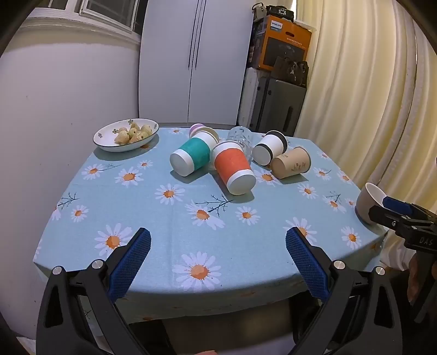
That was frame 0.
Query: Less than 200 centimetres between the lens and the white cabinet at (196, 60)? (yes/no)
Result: Yes.
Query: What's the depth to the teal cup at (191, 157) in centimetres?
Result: Approx. 31.5 centimetres.
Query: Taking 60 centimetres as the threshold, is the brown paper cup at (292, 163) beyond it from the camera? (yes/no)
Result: No.
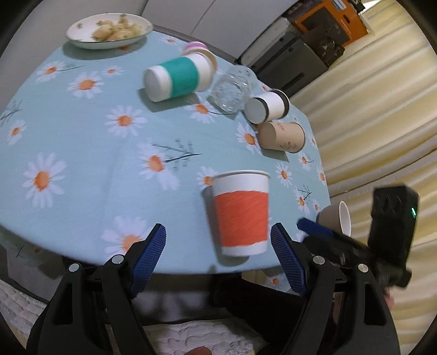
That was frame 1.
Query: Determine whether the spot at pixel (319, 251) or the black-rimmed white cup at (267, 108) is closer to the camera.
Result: The spot at pixel (319, 251).
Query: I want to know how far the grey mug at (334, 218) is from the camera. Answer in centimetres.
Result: Approx. 30.3 centimetres.
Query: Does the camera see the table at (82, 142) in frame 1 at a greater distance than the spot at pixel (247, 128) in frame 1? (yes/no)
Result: No.
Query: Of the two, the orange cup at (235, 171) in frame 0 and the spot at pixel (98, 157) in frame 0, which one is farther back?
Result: The spot at pixel (98, 157) in frame 0.
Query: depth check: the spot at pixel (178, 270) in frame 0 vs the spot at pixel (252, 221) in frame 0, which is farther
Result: The spot at pixel (252, 221) in frame 0.
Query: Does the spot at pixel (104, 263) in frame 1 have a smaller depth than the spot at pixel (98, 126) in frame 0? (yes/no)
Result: Yes.
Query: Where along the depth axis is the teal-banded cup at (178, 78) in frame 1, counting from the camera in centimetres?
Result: Approx. 19.3 centimetres.
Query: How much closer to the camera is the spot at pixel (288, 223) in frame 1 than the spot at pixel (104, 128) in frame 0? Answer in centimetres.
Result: 13.6 centimetres.
